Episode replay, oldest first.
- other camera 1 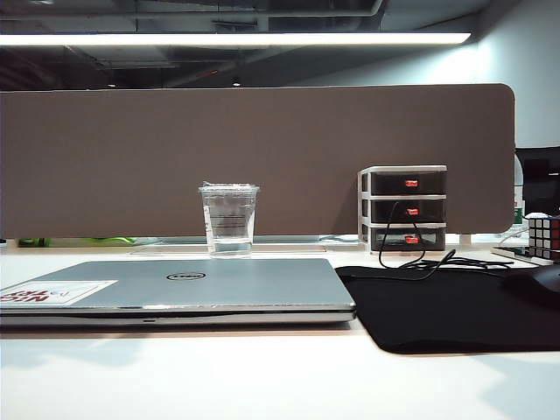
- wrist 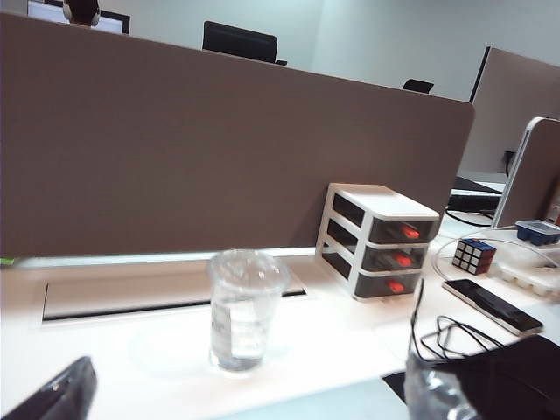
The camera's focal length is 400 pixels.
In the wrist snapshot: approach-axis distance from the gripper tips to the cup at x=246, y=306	252 mm
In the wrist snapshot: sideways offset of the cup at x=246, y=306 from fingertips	left by 37 mm
